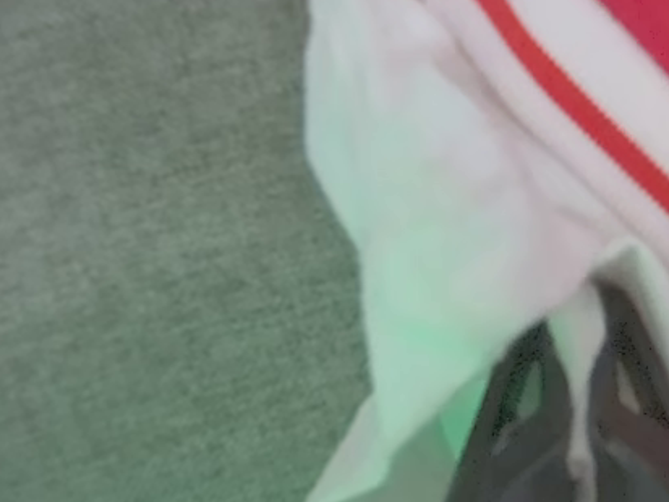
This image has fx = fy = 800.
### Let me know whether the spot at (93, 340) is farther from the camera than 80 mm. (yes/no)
Yes.

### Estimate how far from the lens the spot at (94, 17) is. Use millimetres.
126

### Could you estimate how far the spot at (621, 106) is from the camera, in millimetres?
105

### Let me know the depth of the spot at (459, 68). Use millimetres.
108

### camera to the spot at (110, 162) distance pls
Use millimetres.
126

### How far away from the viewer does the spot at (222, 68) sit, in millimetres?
123

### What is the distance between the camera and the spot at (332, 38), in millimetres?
110

